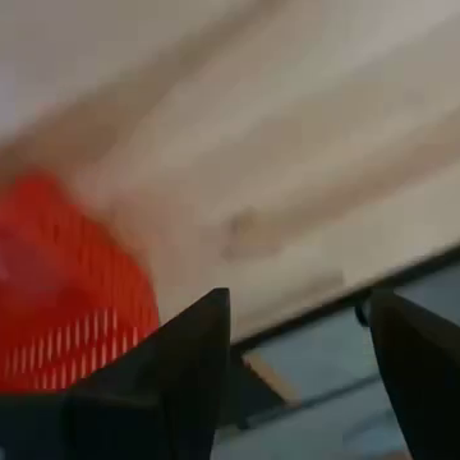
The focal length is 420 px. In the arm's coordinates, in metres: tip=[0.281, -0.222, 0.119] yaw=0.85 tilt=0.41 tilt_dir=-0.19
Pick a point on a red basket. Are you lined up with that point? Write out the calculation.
Red basket: at (9, 306)
Spot straight below the gripper: (233, 118)
Offset right in the image ≈ -0.141 m
Offset up in the image ≈ -0.106 m
Image right, in the arm's axes = (cos(yaw), sin(yaw)) = (cos(0.85), sin(0.85)) = (0.660, 0.751)
Image up, in the arm's axes = (-sin(yaw), cos(yaw)) = (-0.751, 0.660)
Move = offset right × image right + offset up × image up = -0.141 × (0.660, 0.751) + (-0.106) × (-0.751, 0.660) = (-0.013, -0.176) m
Goal = tip + move = (0.281, -0.222) + (-0.013, -0.176) = (0.268, -0.398) m
Length of the move = √((-0.013)² + (-0.176)²) = 0.176 m
Lined up (within 0.02 m)? 0.176 ≥ 0.02, so no
